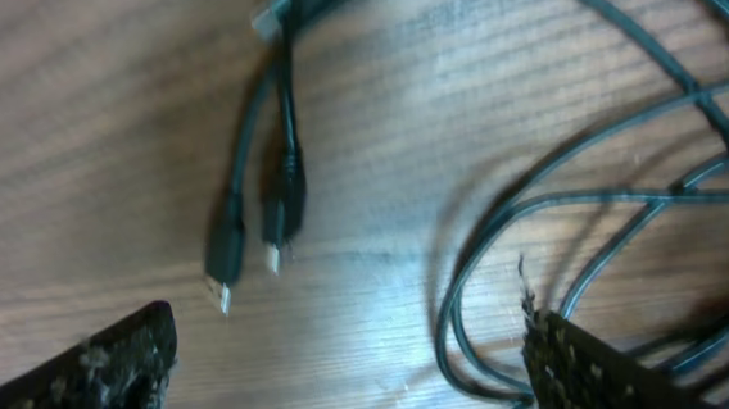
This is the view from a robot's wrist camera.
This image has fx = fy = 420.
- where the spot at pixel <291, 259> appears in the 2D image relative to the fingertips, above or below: above
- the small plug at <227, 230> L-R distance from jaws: left by 4.8 centimetres
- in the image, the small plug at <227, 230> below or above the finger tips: above
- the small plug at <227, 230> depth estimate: 15.8 centimetres
